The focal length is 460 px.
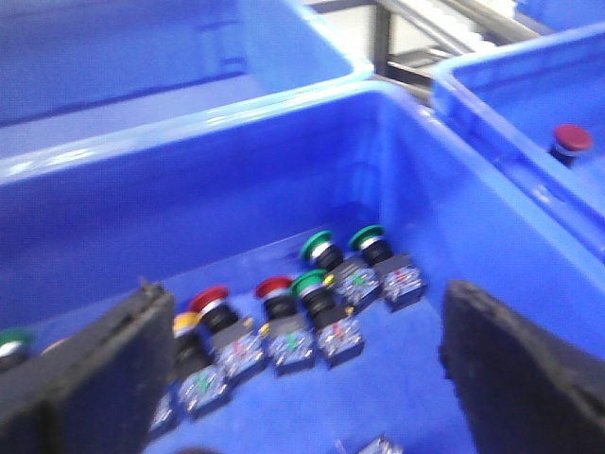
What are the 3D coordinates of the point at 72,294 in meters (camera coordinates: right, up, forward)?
(-0.196, -0.075, 0.397)

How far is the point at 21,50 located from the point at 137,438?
23.39 inches

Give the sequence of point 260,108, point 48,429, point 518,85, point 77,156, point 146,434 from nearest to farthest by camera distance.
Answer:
point 48,429
point 146,434
point 77,156
point 260,108
point 518,85

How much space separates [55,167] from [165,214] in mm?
92

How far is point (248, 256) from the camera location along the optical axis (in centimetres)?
46.2

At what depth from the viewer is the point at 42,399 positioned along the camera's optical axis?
2.44 inches

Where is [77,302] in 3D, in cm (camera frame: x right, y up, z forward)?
(-19.6, -8.4, 40.6)

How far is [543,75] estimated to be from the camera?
0.48 m

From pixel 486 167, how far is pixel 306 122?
14.4 cm

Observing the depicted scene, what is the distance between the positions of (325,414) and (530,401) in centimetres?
31.9

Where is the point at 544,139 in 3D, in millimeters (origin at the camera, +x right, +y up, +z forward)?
(295, 81, 571)

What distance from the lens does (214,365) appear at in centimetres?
36.2

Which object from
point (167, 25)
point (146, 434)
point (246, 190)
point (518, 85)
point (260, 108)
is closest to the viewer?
point (146, 434)

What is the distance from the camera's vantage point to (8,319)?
38.2cm

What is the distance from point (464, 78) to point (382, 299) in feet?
0.72

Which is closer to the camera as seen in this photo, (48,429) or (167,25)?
(48,429)

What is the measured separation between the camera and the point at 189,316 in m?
0.38

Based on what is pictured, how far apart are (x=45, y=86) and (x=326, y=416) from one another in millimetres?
517

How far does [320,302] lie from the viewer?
0.40 m

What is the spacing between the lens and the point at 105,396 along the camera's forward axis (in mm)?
76

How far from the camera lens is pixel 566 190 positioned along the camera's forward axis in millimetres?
316

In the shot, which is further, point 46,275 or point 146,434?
point 46,275

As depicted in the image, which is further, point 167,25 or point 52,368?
point 167,25
